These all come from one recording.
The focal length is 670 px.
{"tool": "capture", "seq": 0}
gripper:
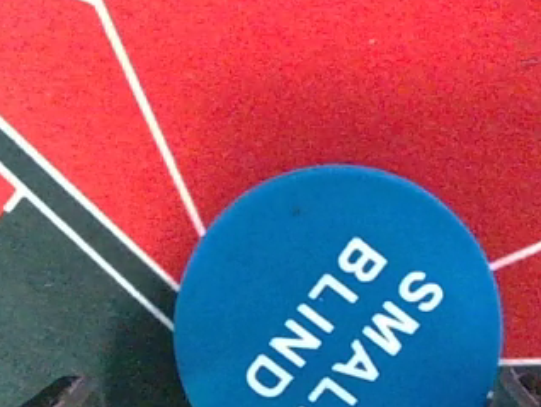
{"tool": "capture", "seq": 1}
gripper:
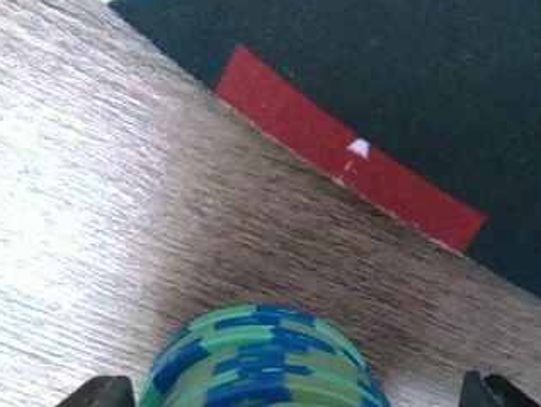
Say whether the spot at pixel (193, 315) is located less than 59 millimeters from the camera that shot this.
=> nope
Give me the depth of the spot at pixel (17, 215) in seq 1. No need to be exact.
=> 105 millimeters
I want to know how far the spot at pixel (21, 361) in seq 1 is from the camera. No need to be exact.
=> 113 millimeters
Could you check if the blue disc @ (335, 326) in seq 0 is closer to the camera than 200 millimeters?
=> yep
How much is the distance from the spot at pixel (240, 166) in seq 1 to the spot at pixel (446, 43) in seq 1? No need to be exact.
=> 35 millimeters
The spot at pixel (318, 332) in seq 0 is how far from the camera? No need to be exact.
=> 97 millimeters
